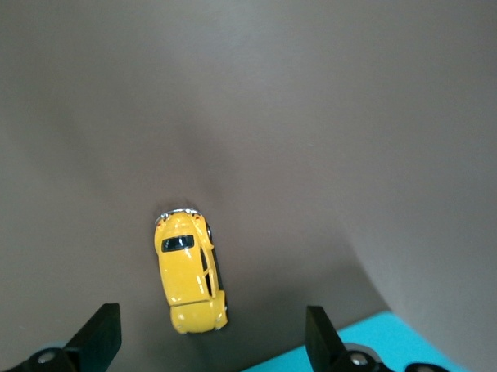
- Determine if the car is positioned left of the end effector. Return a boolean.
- true
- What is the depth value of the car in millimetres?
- 237 mm
